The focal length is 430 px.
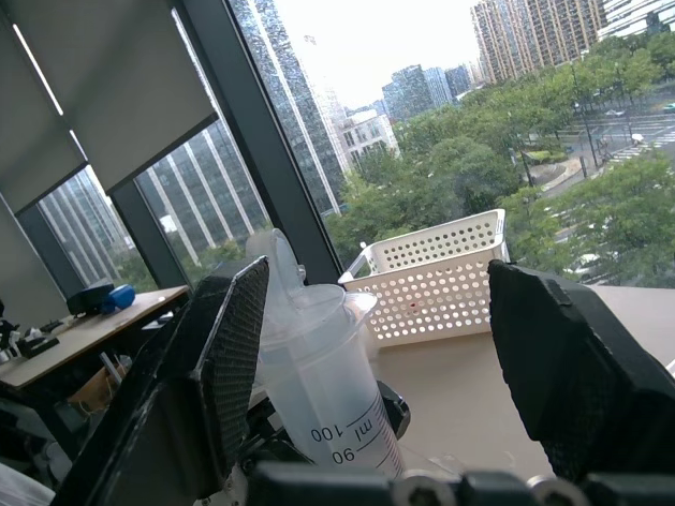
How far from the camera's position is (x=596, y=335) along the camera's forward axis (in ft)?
0.217

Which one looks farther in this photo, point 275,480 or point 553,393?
point 553,393

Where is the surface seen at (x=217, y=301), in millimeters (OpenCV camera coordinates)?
(-20, 8, 73)

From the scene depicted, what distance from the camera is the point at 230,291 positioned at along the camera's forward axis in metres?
0.075

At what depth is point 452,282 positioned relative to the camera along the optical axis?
57.1 centimetres

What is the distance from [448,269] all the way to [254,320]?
506mm

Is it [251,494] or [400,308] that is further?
[400,308]

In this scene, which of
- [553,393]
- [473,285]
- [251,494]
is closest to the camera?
[251,494]

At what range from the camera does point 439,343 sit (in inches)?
24.30

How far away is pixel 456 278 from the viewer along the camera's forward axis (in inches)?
22.25

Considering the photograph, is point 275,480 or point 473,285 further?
point 473,285

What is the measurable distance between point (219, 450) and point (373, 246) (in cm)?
70.6

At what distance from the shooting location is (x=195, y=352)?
63 millimetres

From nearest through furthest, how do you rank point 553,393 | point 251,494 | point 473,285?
point 251,494
point 553,393
point 473,285

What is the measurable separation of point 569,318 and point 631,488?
0.025 metres

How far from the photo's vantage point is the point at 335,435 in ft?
0.612

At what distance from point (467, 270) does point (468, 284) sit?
20 mm

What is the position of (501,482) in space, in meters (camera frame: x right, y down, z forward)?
(0.020, 0.028, 0.053)

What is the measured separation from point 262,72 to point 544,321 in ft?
4.458

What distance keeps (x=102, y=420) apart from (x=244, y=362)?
0.083ft

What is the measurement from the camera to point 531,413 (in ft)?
0.260

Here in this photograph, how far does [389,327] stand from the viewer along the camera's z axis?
25.06 inches

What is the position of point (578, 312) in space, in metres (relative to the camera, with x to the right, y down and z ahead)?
(0.039, 0.010, 0.070)
